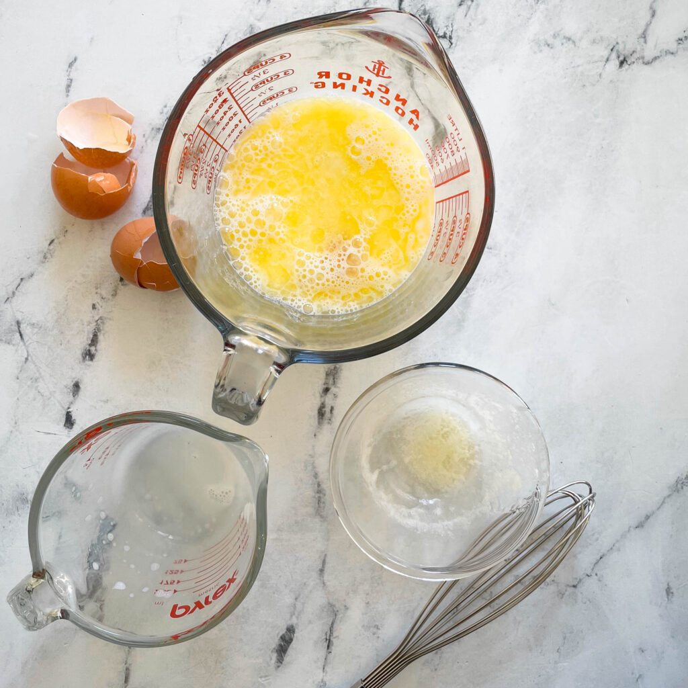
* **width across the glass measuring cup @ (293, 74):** 6 inches
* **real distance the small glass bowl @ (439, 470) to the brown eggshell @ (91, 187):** 9 inches
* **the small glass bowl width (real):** 4 inches
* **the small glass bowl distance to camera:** 19 inches
